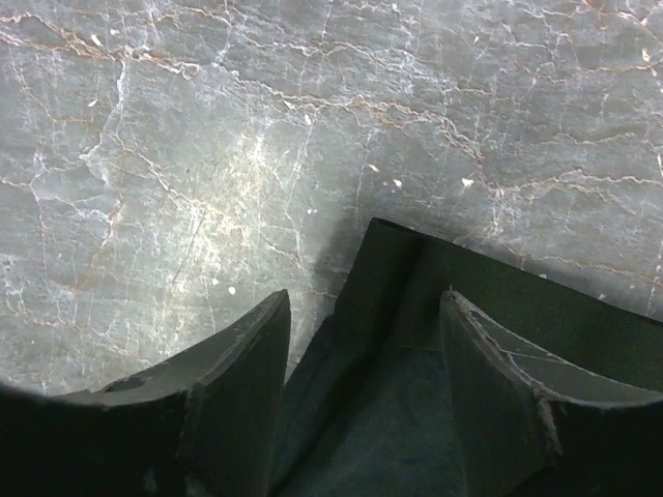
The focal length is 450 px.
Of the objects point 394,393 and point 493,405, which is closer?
point 493,405

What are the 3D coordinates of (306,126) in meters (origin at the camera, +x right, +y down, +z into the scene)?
(-0.009, -0.045, 0.167)

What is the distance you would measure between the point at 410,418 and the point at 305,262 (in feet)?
0.255

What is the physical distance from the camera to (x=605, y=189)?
163 millimetres

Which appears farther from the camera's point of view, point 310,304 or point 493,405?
point 310,304

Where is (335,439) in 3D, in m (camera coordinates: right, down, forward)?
(0.002, 0.079, 0.186)

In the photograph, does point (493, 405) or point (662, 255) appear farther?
point (662, 255)

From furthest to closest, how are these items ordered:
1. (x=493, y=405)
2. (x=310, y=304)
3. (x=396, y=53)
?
(x=310, y=304) > (x=396, y=53) > (x=493, y=405)

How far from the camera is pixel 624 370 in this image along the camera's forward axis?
0.169 metres

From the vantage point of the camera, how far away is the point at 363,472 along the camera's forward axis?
18.8 centimetres

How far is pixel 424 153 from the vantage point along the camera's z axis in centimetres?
16.6

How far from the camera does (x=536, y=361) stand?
0.084 metres

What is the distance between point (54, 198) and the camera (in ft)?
0.587

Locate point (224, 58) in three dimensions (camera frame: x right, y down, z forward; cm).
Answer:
(-3.8, -6.8, 16.4)

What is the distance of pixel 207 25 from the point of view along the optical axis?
0.163 m

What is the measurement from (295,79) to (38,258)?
12.2 centimetres

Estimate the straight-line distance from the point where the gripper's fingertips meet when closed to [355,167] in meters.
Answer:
0.052

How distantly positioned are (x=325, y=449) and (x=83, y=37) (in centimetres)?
18.2

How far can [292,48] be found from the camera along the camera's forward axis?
162 mm

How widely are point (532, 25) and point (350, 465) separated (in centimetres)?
18.6

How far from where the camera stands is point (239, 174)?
0.564 ft

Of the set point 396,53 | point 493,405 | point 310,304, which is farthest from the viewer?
point 310,304

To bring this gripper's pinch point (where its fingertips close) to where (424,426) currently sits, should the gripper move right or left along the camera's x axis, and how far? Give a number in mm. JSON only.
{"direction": "right", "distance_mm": 27}

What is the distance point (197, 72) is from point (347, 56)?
0.055m

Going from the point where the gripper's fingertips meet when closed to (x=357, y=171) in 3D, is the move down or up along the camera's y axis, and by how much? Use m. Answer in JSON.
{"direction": "up", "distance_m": 0.046}

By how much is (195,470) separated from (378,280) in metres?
0.111

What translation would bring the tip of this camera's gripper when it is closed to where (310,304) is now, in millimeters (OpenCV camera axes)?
(-19, 5, 31)
